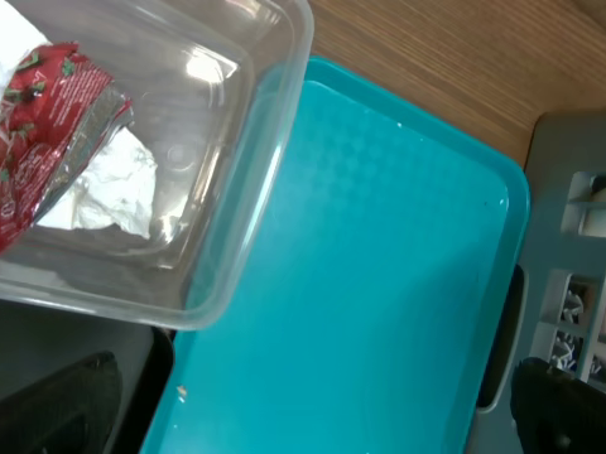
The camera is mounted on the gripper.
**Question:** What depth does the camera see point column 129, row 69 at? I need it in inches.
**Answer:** Looks like 11.0 inches.

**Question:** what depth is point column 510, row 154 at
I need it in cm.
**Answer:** Somewhere near 42.1 centimetres.

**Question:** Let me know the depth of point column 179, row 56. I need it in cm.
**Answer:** 29.1 centimetres or so.

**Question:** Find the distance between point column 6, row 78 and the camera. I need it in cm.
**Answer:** 23.3 centimetres or so.

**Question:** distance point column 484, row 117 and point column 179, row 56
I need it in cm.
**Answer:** Somewhere around 29.1 centimetres.

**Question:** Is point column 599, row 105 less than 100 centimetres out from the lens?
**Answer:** Yes.

